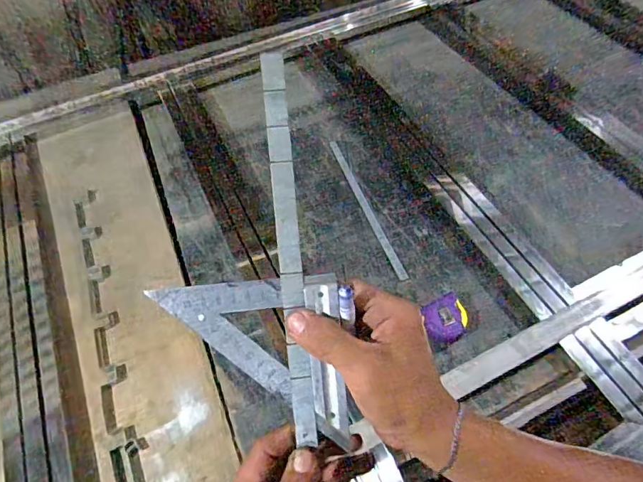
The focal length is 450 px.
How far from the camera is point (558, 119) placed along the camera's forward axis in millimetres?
952

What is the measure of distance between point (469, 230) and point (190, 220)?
539 millimetres

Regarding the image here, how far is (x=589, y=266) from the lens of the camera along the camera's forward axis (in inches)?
29.84

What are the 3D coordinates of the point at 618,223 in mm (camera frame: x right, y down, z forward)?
(558, -33, 788)

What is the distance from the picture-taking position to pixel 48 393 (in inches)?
28.34

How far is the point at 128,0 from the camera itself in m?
1.596

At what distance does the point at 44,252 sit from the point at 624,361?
1.011 m

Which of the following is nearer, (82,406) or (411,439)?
(411,439)

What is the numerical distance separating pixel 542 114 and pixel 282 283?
0.893 meters

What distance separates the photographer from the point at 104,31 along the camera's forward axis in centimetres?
163.1

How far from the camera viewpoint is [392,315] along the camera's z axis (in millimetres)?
303

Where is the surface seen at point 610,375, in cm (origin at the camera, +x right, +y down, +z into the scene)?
(42.9, 20.0, 62.4)

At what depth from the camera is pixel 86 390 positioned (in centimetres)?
72.7

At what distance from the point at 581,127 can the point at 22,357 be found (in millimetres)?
1136

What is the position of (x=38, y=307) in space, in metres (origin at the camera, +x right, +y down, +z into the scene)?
(-0.478, 0.113, 0.809)

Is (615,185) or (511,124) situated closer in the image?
(615,185)

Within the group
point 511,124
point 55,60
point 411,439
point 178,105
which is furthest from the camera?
point 55,60

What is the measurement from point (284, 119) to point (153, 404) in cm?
57.1

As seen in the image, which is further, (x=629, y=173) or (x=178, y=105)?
(x=178, y=105)

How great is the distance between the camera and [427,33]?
1202mm

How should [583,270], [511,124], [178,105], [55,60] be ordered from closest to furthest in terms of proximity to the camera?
[583,270], [511,124], [178,105], [55,60]

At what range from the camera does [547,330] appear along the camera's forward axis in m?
0.662

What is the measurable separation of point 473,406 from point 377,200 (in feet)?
1.406
